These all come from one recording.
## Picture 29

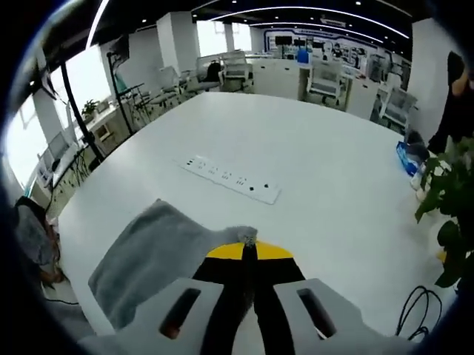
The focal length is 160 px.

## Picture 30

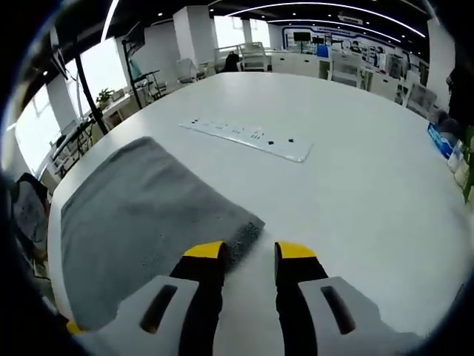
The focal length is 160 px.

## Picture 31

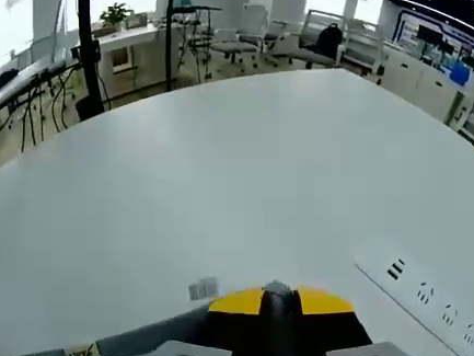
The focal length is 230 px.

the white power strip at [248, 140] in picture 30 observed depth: 10.3 inches
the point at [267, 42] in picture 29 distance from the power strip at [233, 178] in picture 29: 279.0 inches
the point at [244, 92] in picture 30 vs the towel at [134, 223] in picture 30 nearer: The towel at [134, 223] in picture 30
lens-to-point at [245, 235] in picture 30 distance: 5.6 inches
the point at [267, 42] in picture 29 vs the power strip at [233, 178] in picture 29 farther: The point at [267, 42] in picture 29
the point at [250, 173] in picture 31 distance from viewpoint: 10.8 inches
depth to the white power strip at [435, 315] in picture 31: 5.0 inches
